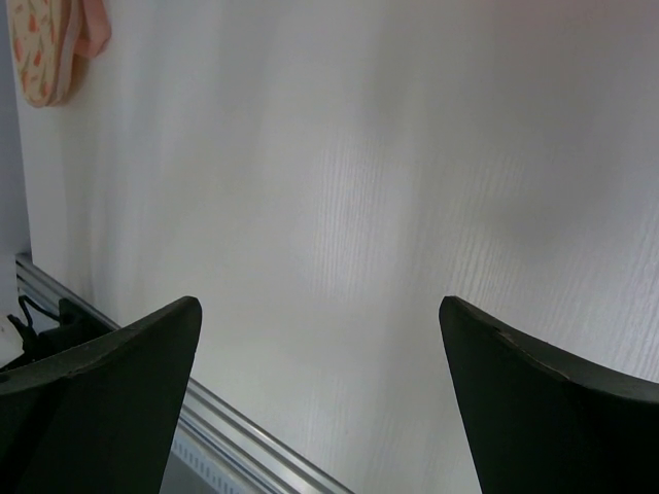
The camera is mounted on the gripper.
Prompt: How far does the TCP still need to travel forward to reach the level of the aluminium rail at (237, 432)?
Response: Approximately 5.4 cm

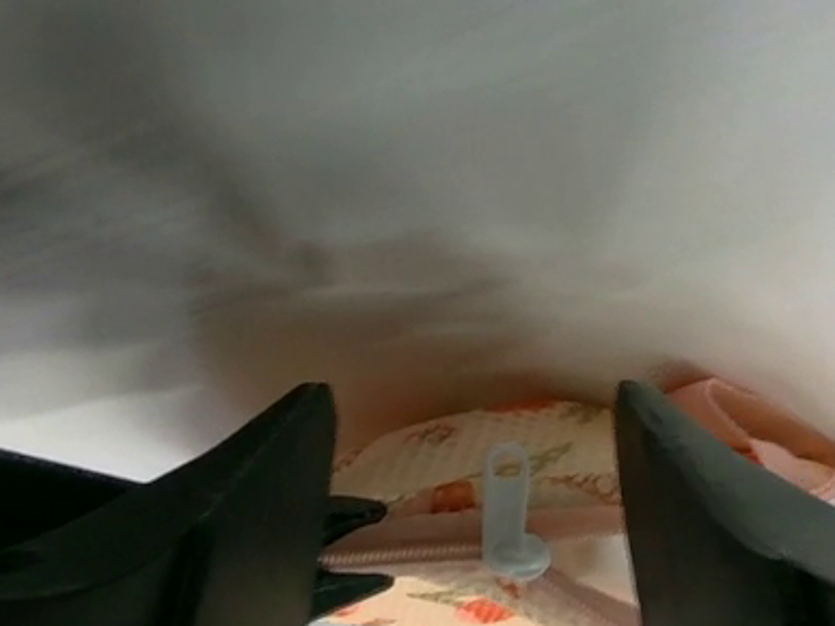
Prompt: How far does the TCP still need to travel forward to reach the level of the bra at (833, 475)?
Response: Approximately 2.2 cm

